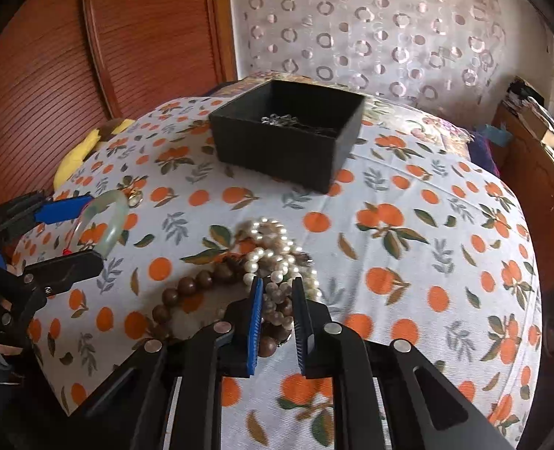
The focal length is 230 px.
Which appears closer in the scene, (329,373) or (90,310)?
(329,373)

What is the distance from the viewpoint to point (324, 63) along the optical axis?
158.2 centimetres

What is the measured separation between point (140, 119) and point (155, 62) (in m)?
0.66

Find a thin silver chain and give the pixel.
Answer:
(286, 120)

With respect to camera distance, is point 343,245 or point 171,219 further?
point 171,219

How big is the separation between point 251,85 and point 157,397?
129.1cm

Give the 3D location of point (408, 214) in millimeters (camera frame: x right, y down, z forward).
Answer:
(118, -10, 179)

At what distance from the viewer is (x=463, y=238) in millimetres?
158

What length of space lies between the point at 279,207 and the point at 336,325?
126mm

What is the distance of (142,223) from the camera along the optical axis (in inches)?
7.34

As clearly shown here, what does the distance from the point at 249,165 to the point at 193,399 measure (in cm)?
20.3

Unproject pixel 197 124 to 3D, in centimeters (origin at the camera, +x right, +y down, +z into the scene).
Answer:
(-11.8, -15.1, 30.2)

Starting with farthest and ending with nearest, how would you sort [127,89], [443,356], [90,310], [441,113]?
[441,113]
[127,89]
[90,310]
[443,356]

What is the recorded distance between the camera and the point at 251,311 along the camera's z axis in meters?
0.09

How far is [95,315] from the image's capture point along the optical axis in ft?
0.42

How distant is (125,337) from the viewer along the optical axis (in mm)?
121

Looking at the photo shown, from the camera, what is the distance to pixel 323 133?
0.841 ft

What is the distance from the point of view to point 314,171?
182 mm
